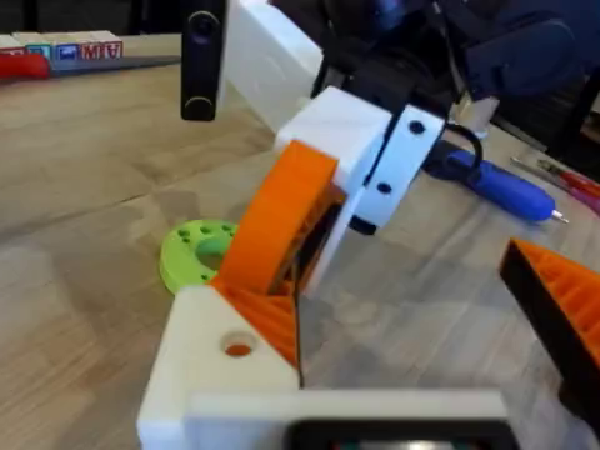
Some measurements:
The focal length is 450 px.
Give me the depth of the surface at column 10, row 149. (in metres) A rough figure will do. ~0.41 metres
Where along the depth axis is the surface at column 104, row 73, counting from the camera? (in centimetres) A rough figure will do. ~57 centimetres
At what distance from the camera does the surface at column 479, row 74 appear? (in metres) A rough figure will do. ~0.27 metres
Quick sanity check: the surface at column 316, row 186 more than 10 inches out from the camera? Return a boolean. false
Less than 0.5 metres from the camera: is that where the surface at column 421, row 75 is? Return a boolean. true
